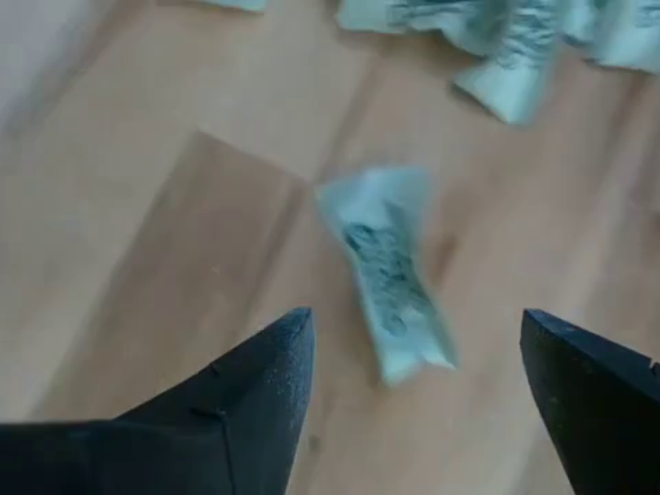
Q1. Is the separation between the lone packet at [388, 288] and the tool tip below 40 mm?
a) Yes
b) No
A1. a)

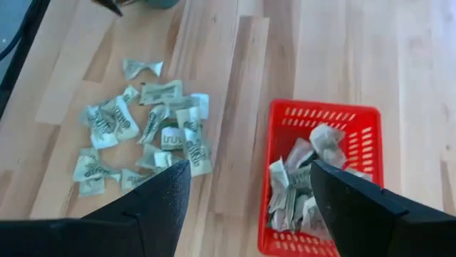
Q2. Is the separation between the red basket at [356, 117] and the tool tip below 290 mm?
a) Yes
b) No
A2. a)

